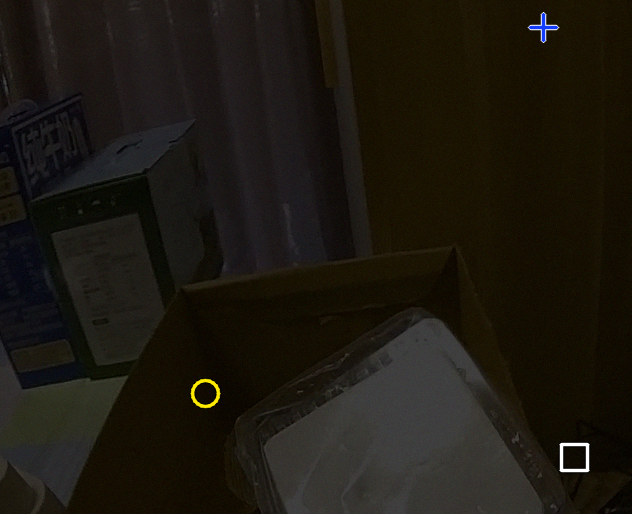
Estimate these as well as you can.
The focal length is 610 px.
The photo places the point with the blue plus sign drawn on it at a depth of 664 mm.
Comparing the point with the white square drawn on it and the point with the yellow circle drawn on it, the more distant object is the point with the white square drawn on it.
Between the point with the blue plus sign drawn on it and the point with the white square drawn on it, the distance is 617 mm.
